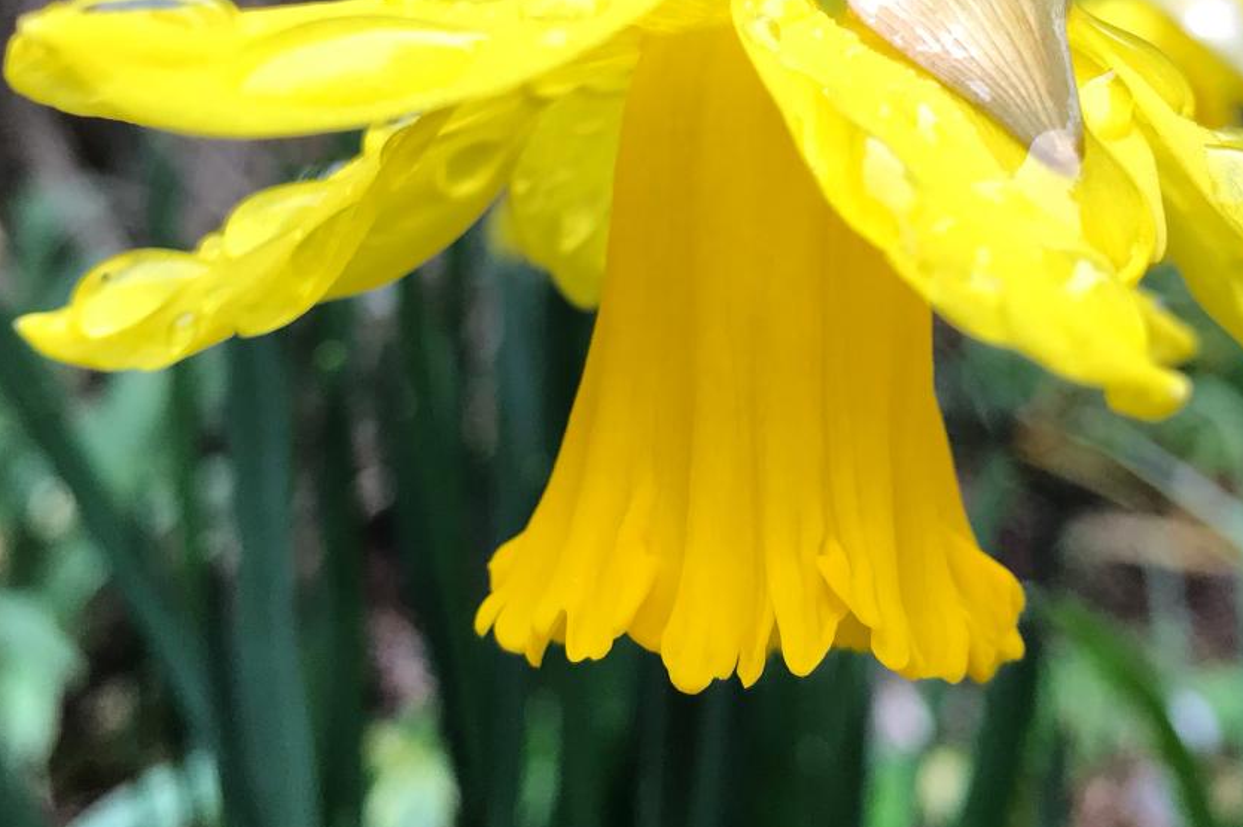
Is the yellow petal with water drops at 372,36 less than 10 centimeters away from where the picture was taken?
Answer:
yes
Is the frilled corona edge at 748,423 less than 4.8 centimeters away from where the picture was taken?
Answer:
no
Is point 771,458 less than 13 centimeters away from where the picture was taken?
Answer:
yes
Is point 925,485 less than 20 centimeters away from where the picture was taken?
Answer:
yes
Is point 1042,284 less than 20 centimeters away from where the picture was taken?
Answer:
yes
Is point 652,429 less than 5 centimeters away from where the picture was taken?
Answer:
no
